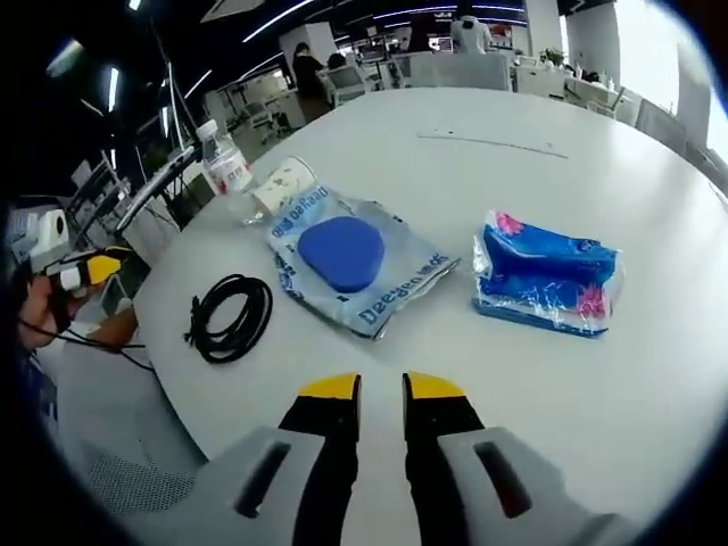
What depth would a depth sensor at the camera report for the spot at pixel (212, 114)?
327.1 cm
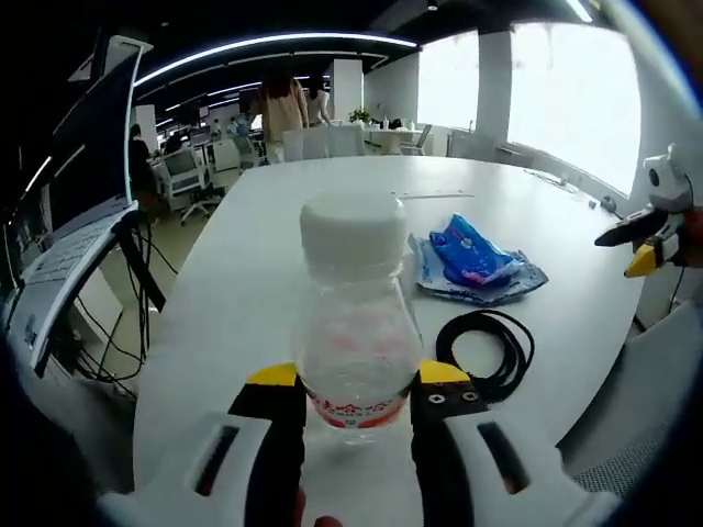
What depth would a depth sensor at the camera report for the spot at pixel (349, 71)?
447.5 cm
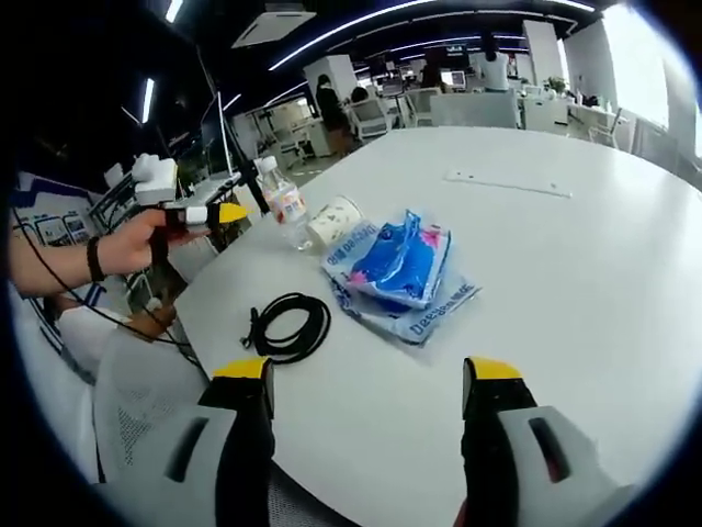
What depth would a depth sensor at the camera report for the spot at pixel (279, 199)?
34.6 cm
